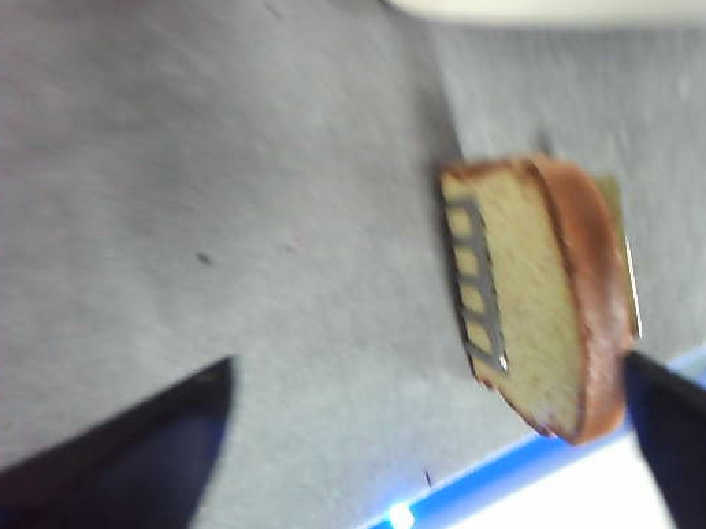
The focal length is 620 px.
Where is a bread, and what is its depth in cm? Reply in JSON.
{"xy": [537, 295], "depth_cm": 24.0}
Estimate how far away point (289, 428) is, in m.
0.295
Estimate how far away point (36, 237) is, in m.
0.257
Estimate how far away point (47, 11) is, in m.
0.257
